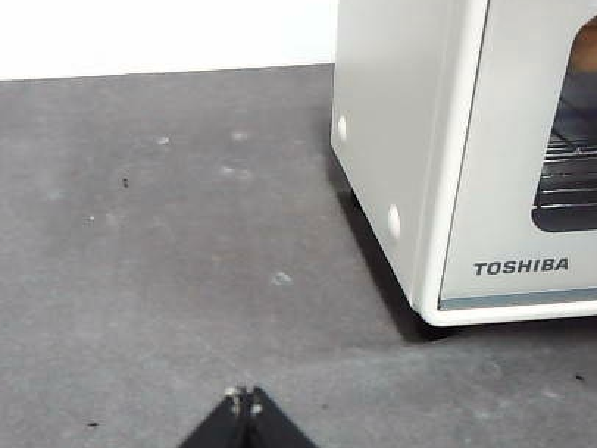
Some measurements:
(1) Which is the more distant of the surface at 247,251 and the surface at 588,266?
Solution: surface at 247,251
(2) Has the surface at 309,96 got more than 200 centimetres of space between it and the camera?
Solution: no
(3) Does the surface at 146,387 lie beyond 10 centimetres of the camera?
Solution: yes
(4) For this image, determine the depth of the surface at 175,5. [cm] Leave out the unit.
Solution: 70.5
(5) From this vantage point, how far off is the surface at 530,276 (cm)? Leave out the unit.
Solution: 29.5
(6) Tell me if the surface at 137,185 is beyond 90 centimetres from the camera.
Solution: no
